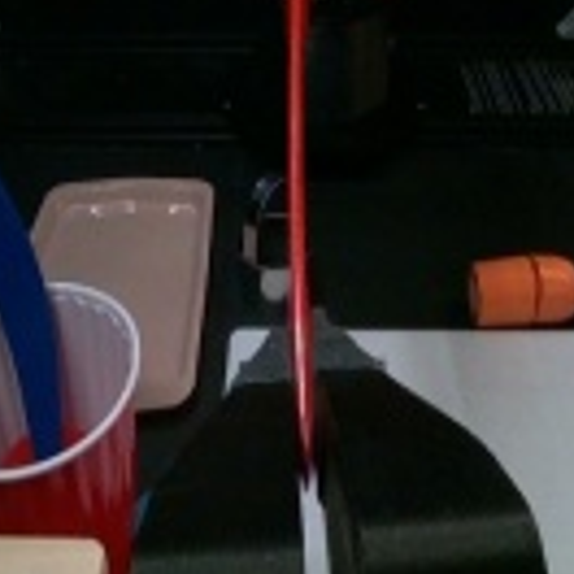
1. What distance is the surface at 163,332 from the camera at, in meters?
0.456 m.
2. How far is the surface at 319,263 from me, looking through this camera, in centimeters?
52.4 cm.
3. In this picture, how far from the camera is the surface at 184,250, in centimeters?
52.0 cm.
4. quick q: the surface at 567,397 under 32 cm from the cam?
No.
